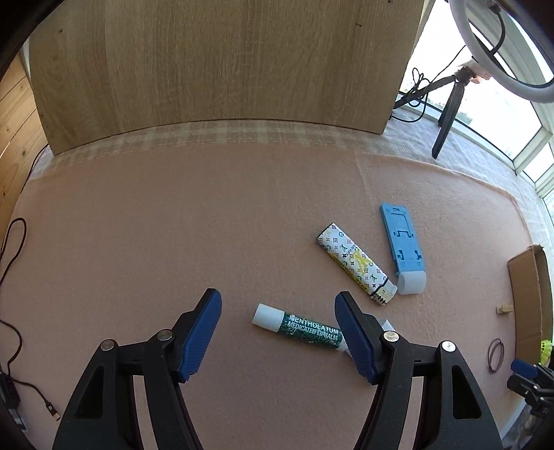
<question>Please give distance of the wooden panel at (221, 61) from the blue phone stand at (403, 242).</question>
<answer>approximately 27.2 cm</answer>
<question>What's the z-distance of the blue phone stand at (403, 242) from the camera?</question>
<answer>approximately 18.2 cm</answer>
<question>Which one is deeper in the image, the patterned lighter at (356, 264) or the spot at pixel (338, 195)?</question>
<answer>the spot at pixel (338, 195)</answer>
<question>Between the wooden panel at (221, 61) and the green lip balm stick at (301, 327), which is nearer the lens?</question>
<answer>the green lip balm stick</answer>
<question>Do you think the spot at pixel (246, 261) or the spot at pixel (189, 309) is closer to the camera?</question>
<answer>the spot at pixel (189, 309)</answer>
<question>Guess how far the spot at pixel (126, 156) is from the lens.</question>
<answer>approximately 19.7 cm</answer>
